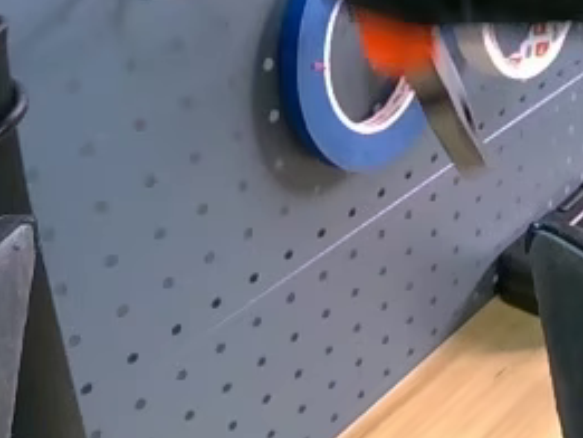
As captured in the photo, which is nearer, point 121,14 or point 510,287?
point 121,14

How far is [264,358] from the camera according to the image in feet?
1.42

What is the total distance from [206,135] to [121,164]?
43 mm

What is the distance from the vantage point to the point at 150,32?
32.7cm

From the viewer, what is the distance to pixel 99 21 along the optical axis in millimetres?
309

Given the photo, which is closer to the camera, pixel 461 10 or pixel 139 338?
pixel 461 10

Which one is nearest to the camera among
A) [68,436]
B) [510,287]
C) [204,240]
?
[68,436]

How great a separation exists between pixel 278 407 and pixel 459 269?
164 millimetres

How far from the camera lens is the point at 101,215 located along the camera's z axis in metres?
0.33

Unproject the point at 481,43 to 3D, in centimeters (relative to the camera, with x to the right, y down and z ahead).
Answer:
(9.4, -8.8, 44.9)

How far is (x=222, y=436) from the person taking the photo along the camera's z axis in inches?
16.65

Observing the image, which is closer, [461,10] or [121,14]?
[461,10]

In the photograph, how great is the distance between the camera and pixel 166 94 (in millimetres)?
341

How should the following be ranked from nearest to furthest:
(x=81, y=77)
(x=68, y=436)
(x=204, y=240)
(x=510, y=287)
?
(x=68, y=436)
(x=81, y=77)
(x=204, y=240)
(x=510, y=287)

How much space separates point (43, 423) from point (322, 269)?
10.09 inches

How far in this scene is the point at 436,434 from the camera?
501 mm

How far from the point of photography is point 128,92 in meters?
0.33

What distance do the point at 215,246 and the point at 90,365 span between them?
0.246 feet

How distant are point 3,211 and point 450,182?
370 mm

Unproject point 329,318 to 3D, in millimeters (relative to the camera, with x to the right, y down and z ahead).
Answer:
(18, 51, 464)

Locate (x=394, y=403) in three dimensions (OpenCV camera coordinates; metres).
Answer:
(0.058, 0.107, 0.524)

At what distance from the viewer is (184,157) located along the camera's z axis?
357 millimetres

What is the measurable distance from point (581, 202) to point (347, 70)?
292 mm
